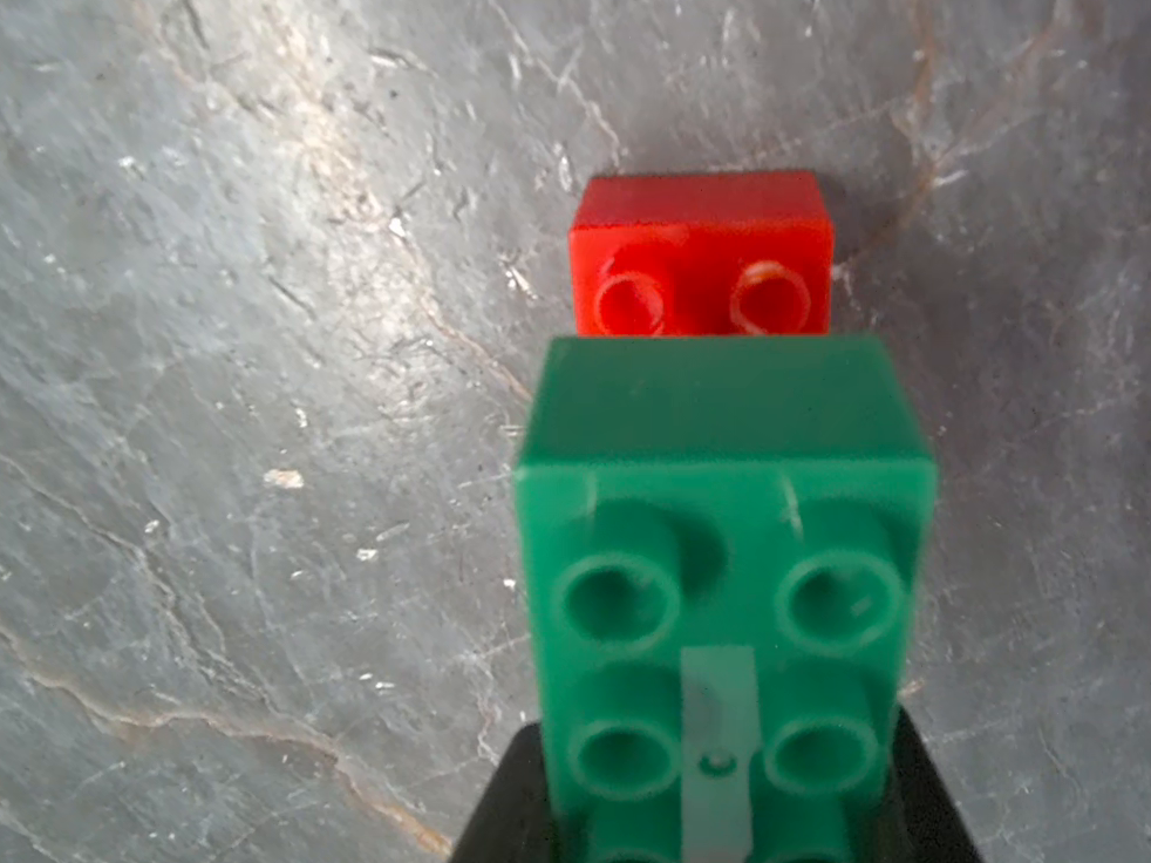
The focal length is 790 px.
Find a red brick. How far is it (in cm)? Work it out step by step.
Location: (706, 253)
Opposite edges: (569, 257), (832, 252)
Apparent size = √((832 − 569)² + (257 − 252)²) = 263 px
Real size ≈ 3.2 cm
Distance from the camera = focal length × real size / apparent size = 790 × 3.2 / 263 = 9.6 cm
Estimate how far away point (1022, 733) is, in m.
0.159
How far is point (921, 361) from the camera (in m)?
0.128
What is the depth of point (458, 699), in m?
0.156
